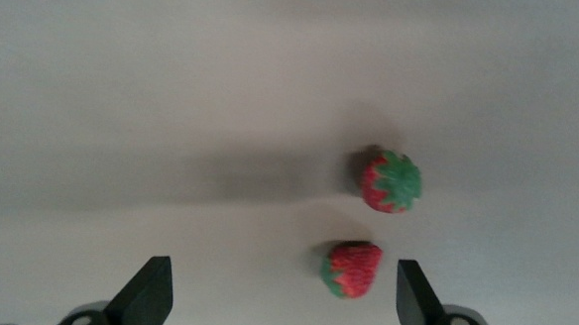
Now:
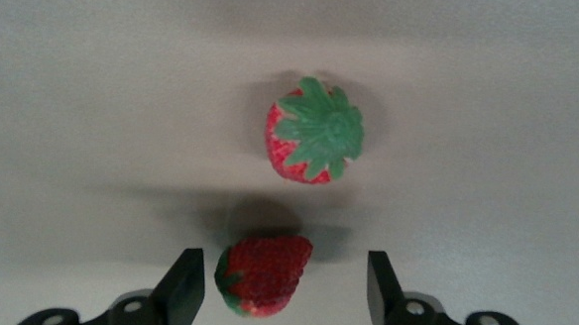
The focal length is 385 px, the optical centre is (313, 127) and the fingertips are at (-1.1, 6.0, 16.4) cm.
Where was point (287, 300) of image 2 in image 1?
[369, 287]
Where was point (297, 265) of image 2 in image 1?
[378, 265]
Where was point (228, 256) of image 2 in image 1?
[331, 259]
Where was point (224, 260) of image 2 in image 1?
[328, 263]
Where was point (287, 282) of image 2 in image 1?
[373, 276]
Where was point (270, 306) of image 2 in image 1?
[359, 291]
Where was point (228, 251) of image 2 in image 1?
[330, 256]
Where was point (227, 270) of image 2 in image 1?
[333, 268]
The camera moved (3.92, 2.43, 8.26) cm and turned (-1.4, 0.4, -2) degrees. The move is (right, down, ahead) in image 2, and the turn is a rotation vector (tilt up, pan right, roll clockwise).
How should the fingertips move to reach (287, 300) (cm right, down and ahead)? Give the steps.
Match in image 1: (369, 287)
Lens distortion: small
Corrected for the turn = (369, 287) rotated by (1.4, -0.4, 2) degrees = (360, 278)
Parallax in x = 360 − 287 = 73 px
Pixels from centre = 360 − 313 = 47 px
Depth = (focal length × move right − pixels from centre × move ahead) ÷ parallax = (385 × 3.92 − 47 × 8.26) ÷ 73 = (1509.2 − 388.22) ÷ 73 = 1120.98 ÷ 73 = 15.4 cm
Right of the camera = (x − centre x) × depth ÷ focal length = (287 − 313) × 15.4 ÷ 385 = -1.0 cm
Down from the camera = (y − centre y) × depth ÷ focal length = (300 − 127) × 15.4 ÷ 385 = 6.9 cm
Offset = (right, down, depth) − fingertips = (-1.0, 6.9, 15.4) − (-1.1, 6.0, 16.4) = (0.1, 0.9, -1.0) cm
Between the fingers? yes
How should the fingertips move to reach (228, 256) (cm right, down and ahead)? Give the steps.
Match in image 1: (331, 259)
Lens distortion: small
Corrected for the turn = (331, 259) rotated by (1.4, -0.4, 2) degrees = (324, 249)
Parallax in x = 324 − 228 = 96 px
Pixels from centre = 324 − 313 = 11 px
Depth = (focal length × move right − pixels from centre × move ahead) ÷ parallax = (385 × 3.92 − 11 × 8.26) ÷ 96 = (1509.2 − 90.86) ÷ 96 = 1418.34 ÷ 96 = 14.8 cm
Right of the camera = (x − centre x) × depth ÷ focal length = (228 − 313) × 14.8 ÷ 385 = -3.3 cm
Down from the camera = (y − centre y) × depth ÷ focal length = (256 − 127) × 14.8 ÷ 385 = 5.0 cm
Offset = (right, down, depth) − fingertips = (-3.3, 5.0, 14.8) − (-1.1, 6.0, 16.4) = (-2.2, -1.0, -1.6) cm
Between the fingers? maybe
